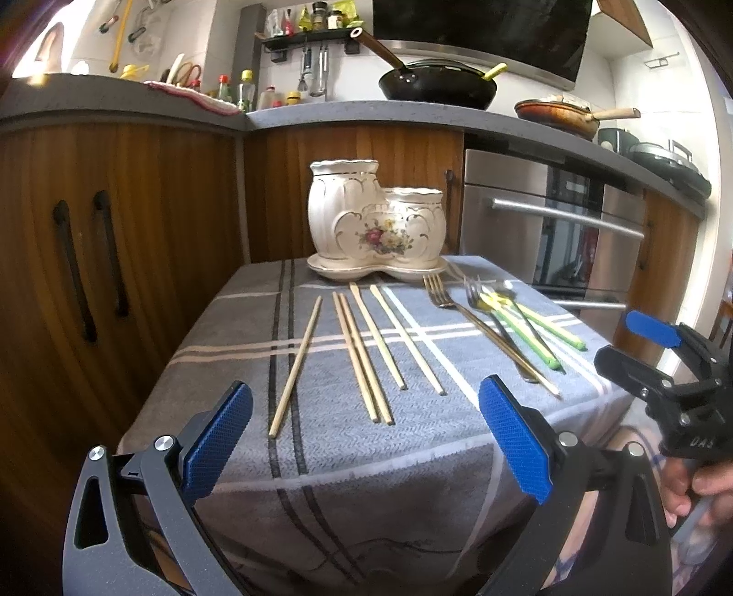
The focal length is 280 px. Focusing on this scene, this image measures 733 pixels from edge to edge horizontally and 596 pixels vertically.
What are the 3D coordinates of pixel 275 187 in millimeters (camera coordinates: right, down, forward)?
(-195, -243, 540)

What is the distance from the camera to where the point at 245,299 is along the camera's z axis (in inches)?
12.13

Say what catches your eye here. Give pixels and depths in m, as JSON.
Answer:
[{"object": "grey checked tablecloth", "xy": [320, 458], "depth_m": 0.132}, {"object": "twin ceramic holder", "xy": [375, 224], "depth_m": 0.321}, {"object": "chopsticks", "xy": [362, 353], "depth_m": 0.216}]

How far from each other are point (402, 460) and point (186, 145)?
49.9 cm

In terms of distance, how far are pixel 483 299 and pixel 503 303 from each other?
25mm

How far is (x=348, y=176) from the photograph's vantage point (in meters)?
0.297

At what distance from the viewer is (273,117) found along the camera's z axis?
45.0 centimetres

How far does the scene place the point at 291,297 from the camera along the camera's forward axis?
31.4 cm

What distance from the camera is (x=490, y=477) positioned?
0.133 m

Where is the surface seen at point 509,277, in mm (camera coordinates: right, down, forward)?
(218, -39, 395)

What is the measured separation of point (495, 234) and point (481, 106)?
42.7 centimetres

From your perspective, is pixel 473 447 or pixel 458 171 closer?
pixel 473 447

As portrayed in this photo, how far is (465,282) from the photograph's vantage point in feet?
1.197

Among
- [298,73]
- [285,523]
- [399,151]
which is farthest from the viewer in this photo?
[298,73]

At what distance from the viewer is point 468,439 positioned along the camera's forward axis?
140 mm

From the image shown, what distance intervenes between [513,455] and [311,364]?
0.521 ft

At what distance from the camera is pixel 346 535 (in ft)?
0.448

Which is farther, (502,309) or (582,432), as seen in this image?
(502,309)
